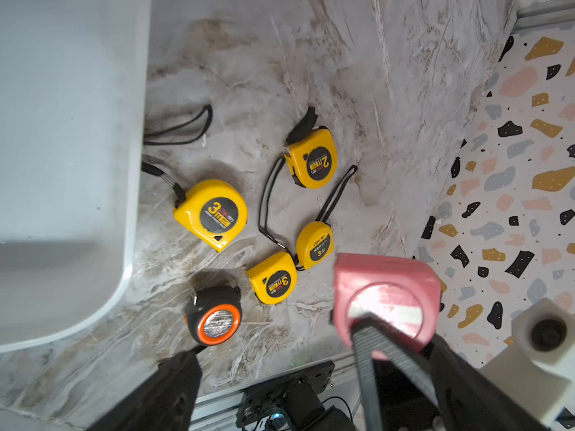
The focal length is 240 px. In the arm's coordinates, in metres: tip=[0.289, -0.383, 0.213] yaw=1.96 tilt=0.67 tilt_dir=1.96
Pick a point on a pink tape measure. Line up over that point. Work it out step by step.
Pink tape measure: at (388, 287)
Where the gripper would land: (195, 213)
Gap right in the picture ≈ 0.056 m
Gap up in the picture ≈ 0.001 m
Picture right, in the arm's axes = (cos(yaw), sin(yaw)) = (cos(1.96), sin(1.96)) = (-0.379, 0.925)
Picture up, in the arm's axes = (-sin(yaw), cos(yaw)) = (-0.925, -0.379)
Move = gap right × picture right + gap up × picture up = 0.056 × (-0.379, 0.925) + 0.001 × (-0.925, -0.379) = (-0.022, 0.051) m
Goal = tip + move = (0.289, -0.383) + (-0.022, 0.051) = (0.267, -0.332) m
Length of the move = √((-0.022)² + 0.051²) = 0.056 m
Lined up to begin with (within 0.02 m)? 0.056 ≥ 0.02, so no
